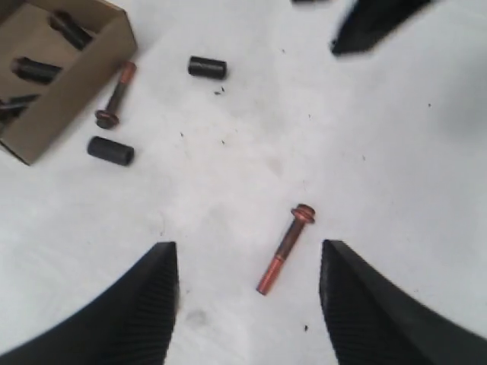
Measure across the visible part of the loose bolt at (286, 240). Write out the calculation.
Physical size ~ 7.2 cm
Opposite edges: (256, 287), (309, 206)
Size in pixels = sqrt((309 - 256)**2 + (287 - 206)**2) = 97 px
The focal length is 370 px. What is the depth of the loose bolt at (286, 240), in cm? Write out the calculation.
Depth = focal length * physical size / size in pixels = 370 * 7.2 / 97 = 27.5 cm
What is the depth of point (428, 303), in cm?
26.9
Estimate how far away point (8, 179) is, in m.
0.31
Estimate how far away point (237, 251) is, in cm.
28.5
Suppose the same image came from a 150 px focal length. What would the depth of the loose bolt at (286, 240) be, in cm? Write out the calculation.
Depth = focal length * physical size / size in pixels = 150 * 7.2 / 97 = 11.1 cm
